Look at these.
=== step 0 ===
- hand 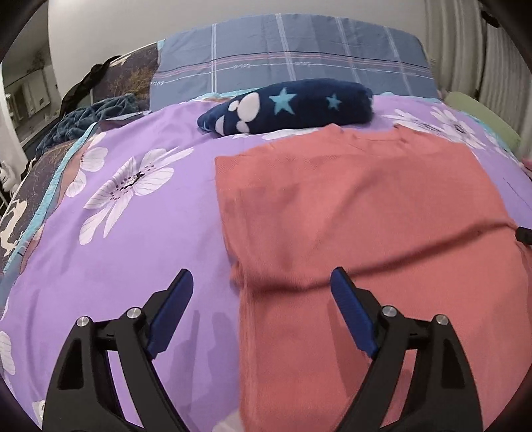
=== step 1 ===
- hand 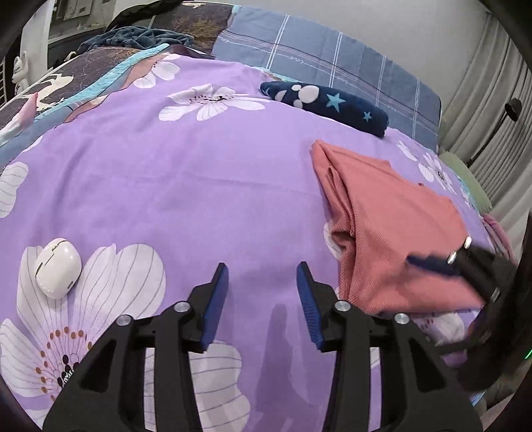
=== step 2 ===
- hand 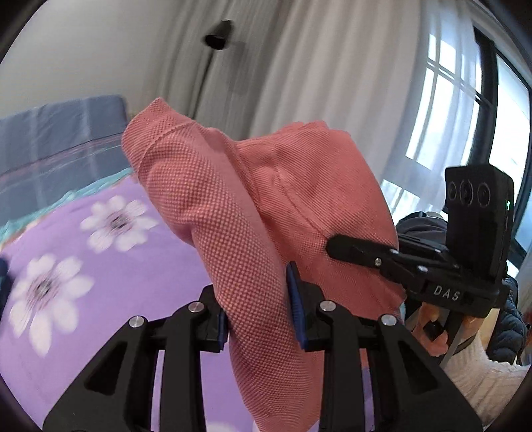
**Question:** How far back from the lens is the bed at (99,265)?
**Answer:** 0.357 m

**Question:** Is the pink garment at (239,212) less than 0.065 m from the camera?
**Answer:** No

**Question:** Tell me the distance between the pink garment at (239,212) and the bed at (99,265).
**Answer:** 0.476 m

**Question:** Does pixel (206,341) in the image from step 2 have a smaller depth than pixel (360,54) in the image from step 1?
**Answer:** Yes

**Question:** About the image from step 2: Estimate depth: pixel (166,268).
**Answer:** 0.395 m

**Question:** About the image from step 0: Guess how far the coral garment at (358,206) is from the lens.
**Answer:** 0.162 m

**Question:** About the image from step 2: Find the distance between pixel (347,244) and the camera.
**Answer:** 0.128 m

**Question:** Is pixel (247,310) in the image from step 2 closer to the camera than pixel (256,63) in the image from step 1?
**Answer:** Yes

